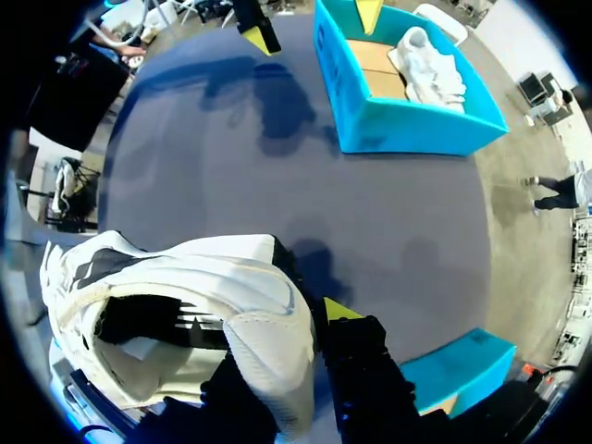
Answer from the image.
Distance, the spot at pixel (383, 300) to the spot at pixel (349, 108), in cm? 29
Does the spot at pixel (345, 287) sit beyond the 10 cm mark from the camera? Reply YES or NO. YES.
Which sits further from the lens, the spot at pixel (349, 108) or the spot at pixel (304, 188)? spot at pixel (304, 188)
Estimate how far the spot at pixel (150, 178) lies from the spot at pixel (304, 188) in the physical scene. In cm, please. 33
What's the depth of the spot at pixel (383, 300) in this frame, in cm? 29
From the camera's point of view, is the spot at pixel (240, 137) more than 10 cm away? Reply YES or NO. YES.
Camera-to-spot at pixel (274, 174) range, in cm? 30
